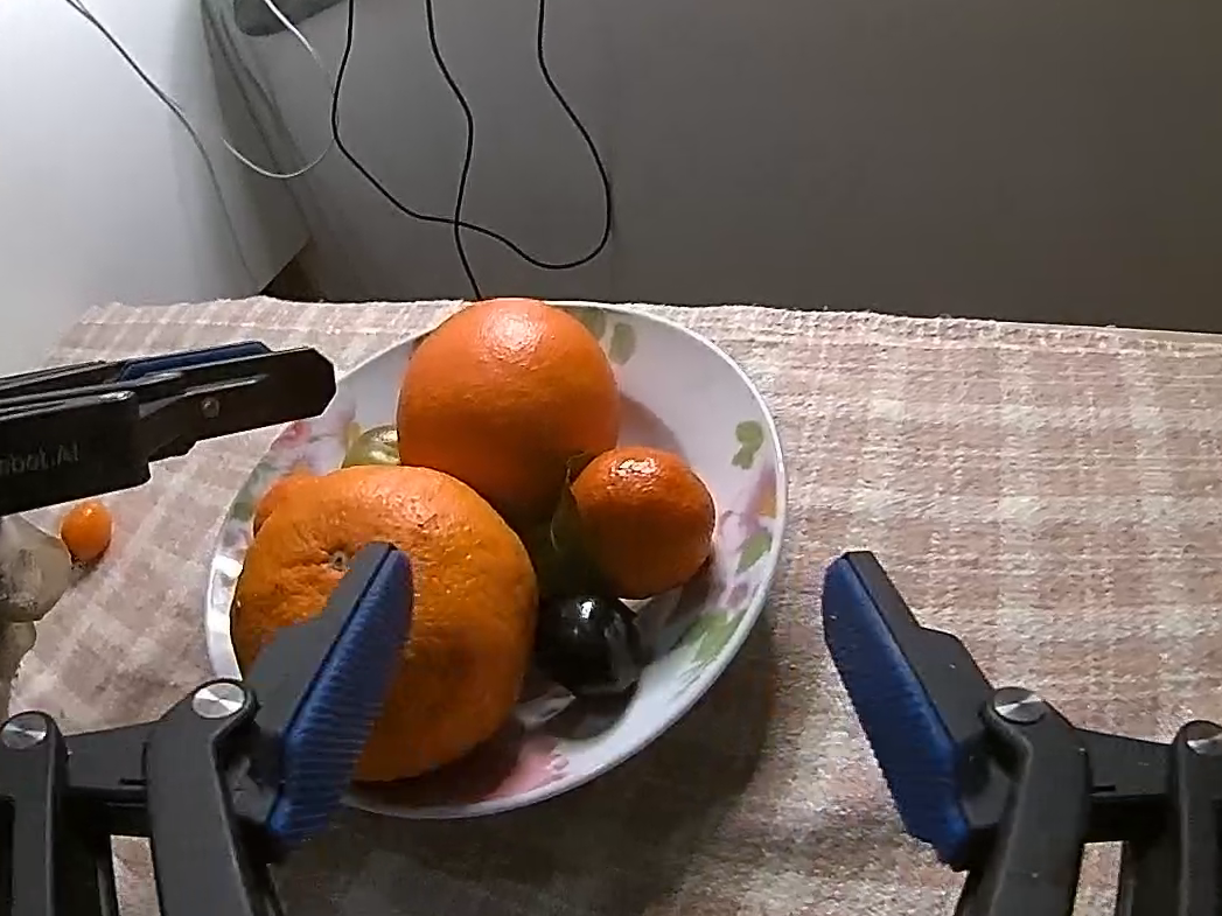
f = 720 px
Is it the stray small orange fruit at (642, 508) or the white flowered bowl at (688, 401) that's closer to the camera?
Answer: the stray small orange fruit
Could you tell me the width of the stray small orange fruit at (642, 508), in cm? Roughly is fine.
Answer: ~3cm
